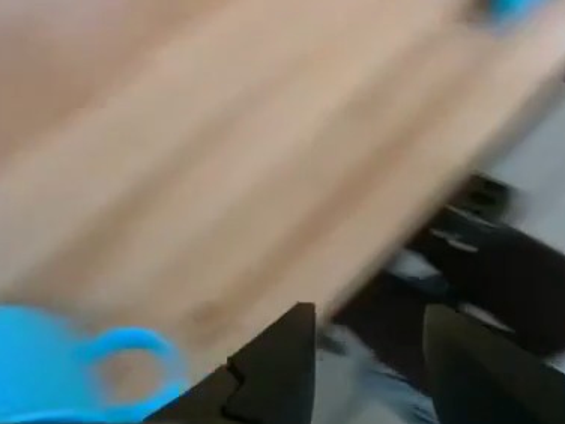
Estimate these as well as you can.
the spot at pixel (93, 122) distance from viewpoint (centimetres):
25
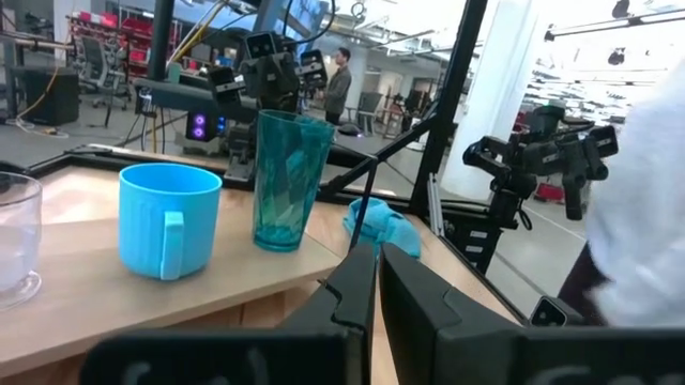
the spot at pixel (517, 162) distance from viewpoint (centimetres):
83
